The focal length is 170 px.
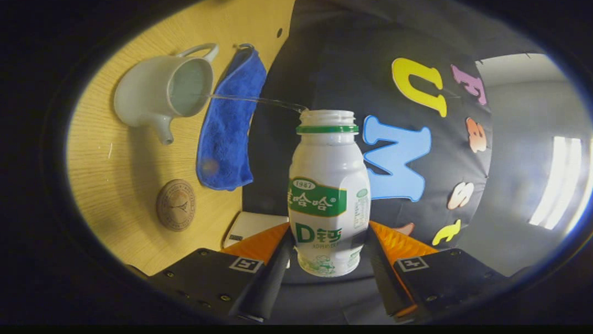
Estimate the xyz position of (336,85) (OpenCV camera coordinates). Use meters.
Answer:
(0.124, -0.309, 0.484)

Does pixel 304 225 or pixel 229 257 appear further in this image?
pixel 304 225

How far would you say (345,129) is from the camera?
9.5cm

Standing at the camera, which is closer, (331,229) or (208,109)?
(331,229)

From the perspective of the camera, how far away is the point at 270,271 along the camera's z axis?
0.075 m

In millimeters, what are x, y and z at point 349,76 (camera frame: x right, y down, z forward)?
(173, -362, 478)

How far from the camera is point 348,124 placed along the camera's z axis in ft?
0.319

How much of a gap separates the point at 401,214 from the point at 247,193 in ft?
1.915

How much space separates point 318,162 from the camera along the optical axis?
3.82 inches

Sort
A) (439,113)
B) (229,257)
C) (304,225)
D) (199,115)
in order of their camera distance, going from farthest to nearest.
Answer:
(439,113), (199,115), (304,225), (229,257)

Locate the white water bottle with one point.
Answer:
(326, 194)

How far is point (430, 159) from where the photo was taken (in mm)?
494

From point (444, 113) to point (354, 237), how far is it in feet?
2.434

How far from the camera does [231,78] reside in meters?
0.244

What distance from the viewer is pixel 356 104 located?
49.1 cm

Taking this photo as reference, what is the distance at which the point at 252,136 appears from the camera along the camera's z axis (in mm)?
494

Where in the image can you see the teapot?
[163, 92]

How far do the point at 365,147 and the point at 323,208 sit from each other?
468 millimetres

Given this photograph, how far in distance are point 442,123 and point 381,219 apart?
531mm
